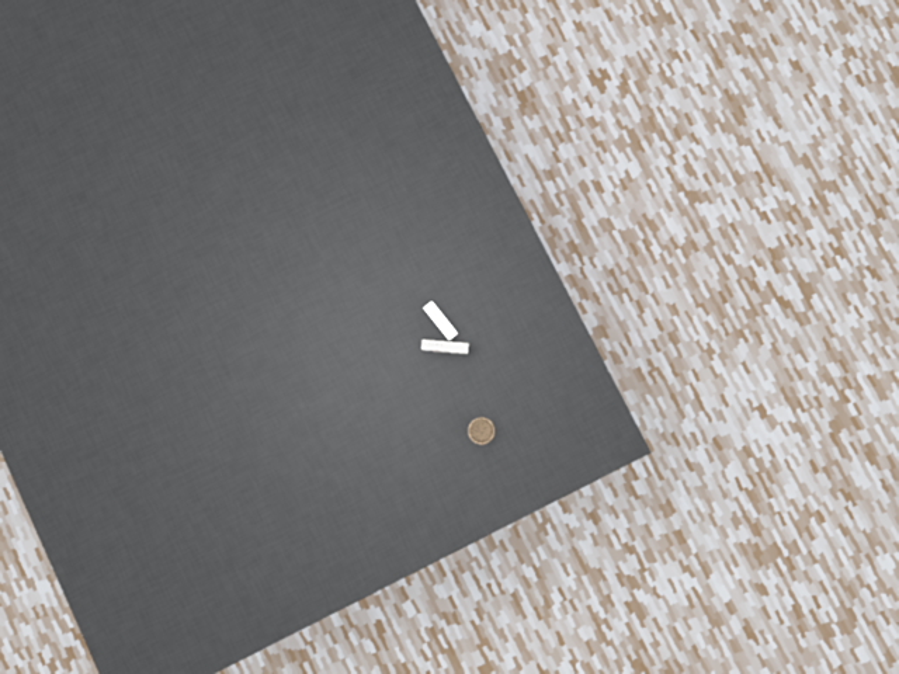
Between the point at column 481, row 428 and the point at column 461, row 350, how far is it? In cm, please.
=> about 14.2 centimetres
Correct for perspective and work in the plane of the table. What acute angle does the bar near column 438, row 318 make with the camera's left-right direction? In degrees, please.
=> about 51 degrees
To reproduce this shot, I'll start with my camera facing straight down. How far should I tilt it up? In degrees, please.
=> about 4 degrees
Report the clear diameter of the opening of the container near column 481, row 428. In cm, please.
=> about 3.8 centimetres
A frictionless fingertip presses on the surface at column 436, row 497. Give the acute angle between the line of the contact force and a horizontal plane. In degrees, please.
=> about 90 degrees
